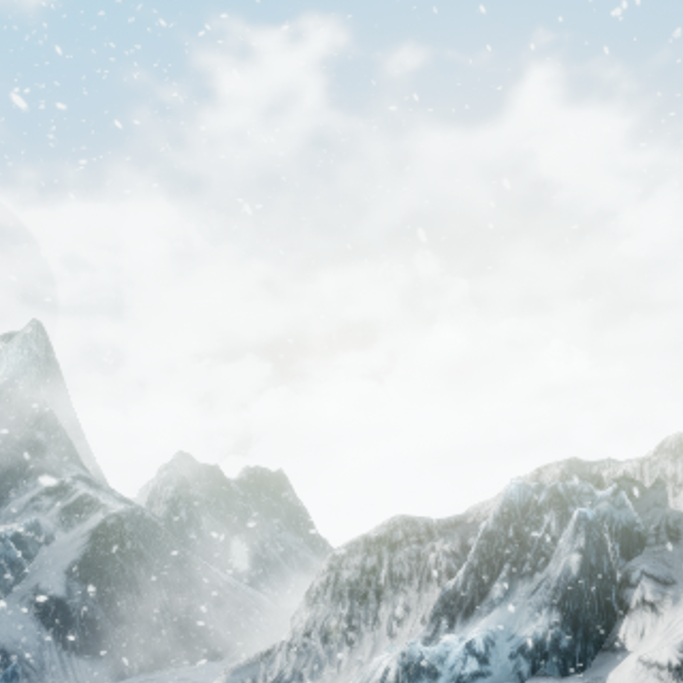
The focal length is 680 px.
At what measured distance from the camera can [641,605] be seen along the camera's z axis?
15.5m

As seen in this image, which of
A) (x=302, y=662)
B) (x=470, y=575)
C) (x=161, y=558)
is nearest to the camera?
(x=470, y=575)

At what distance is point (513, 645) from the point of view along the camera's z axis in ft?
52.0

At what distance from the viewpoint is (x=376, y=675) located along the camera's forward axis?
50.9 ft

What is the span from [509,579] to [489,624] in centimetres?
206

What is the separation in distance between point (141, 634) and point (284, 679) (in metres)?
22.0

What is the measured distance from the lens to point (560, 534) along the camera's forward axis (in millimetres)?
19195

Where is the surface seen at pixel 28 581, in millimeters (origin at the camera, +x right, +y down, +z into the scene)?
(-18219, 14652, 43040)

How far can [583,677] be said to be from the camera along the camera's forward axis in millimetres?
14143

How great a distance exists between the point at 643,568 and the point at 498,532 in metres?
5.05

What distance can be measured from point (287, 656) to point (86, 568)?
2506cm

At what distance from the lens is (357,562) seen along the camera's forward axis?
83.0ft

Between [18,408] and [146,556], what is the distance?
2620 cm

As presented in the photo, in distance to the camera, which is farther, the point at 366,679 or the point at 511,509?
the point at 511,509

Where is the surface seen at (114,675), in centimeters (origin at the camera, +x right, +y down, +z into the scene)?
(-1171, 1799, 3753)

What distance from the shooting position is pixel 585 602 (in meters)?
16.1

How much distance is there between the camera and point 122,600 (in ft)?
138

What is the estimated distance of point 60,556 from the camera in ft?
149

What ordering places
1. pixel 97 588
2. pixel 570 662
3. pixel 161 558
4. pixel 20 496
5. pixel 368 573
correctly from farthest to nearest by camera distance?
pixel 20 496, pixel 161 558, pixel 97 588, pixel 368 573, pixel 570 662

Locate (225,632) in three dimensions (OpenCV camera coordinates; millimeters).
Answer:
(-6783, 18159, 42560)

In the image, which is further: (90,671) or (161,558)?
(161,558)

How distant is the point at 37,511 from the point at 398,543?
35591mm

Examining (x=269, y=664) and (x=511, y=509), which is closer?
(x=511, y=509)
